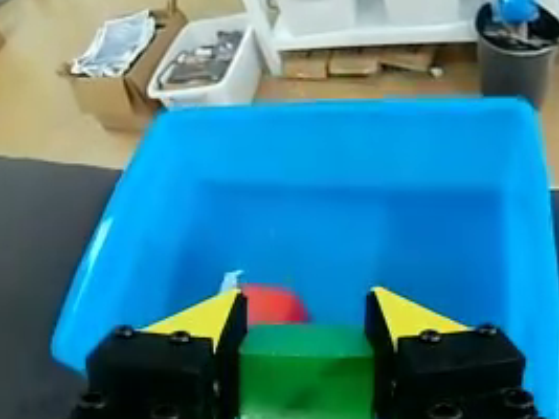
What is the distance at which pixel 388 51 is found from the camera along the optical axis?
54.08 inches

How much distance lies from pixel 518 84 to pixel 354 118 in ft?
3.383

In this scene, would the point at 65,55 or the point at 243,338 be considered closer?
the point at 243,338

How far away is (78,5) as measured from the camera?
8.313ft

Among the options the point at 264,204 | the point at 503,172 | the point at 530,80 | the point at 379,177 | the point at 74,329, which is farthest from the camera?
the point at 530,80

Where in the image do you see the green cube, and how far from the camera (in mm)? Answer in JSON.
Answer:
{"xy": [304, 397], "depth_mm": 96}

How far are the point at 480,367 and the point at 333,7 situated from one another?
135.7 centimetres

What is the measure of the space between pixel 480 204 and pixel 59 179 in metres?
0.356

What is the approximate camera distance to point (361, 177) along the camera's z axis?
0.267 metres

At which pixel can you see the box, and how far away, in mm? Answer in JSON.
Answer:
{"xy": [308, 193], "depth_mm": 286}

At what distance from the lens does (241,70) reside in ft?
4.607

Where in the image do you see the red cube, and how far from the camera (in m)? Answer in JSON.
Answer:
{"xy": [271, 302], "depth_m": 0.220}

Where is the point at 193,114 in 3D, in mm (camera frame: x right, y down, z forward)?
(-53, -57, 262)

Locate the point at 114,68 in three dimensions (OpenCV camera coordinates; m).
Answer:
(-0.584, -0.468, 1.408)

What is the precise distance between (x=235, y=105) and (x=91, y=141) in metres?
1.543

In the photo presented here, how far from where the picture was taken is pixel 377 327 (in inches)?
3.96

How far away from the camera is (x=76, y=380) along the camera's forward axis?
26.2 cm

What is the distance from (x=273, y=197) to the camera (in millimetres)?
293

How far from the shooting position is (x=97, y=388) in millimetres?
77
